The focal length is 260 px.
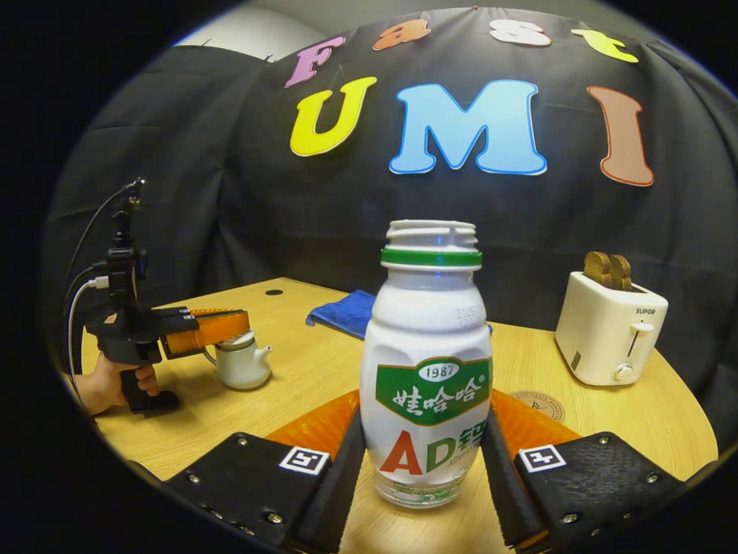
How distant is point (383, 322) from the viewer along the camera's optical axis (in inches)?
3.44

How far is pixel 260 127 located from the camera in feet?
2.439

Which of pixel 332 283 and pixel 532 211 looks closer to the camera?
pixel 532 211

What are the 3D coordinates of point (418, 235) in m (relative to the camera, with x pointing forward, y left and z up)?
(0.083, -0.016, 0.016)

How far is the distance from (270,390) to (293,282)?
1.897ft

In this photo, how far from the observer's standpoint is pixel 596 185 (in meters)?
0.319

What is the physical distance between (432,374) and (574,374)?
1.242 feet

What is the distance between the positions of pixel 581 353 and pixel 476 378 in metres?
0.326

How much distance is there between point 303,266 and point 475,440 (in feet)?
2.449

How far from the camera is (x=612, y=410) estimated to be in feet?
0.551

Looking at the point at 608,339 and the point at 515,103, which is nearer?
the point at 608,339

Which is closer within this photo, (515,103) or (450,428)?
(450,428)

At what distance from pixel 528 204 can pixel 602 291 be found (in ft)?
0.834

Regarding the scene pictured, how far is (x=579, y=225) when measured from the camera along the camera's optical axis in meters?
0.360

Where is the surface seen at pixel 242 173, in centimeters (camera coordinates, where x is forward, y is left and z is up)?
(79.1, 48.8, 42.0)

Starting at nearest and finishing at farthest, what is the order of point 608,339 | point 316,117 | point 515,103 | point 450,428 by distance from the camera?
point 450,428 → point 608,339 → point 515,103 → point 316,117

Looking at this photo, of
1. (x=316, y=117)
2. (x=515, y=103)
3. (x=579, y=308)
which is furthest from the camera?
(x=316, y=117)

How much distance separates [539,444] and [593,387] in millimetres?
328

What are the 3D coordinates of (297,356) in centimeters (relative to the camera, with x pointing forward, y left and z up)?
(39.3, 12.3, -14.5)

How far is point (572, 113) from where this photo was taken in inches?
11.65

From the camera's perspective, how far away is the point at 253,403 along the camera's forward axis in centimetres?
26.4

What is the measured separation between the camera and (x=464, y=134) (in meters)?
0.432

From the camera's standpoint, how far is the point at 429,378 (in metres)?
0.074
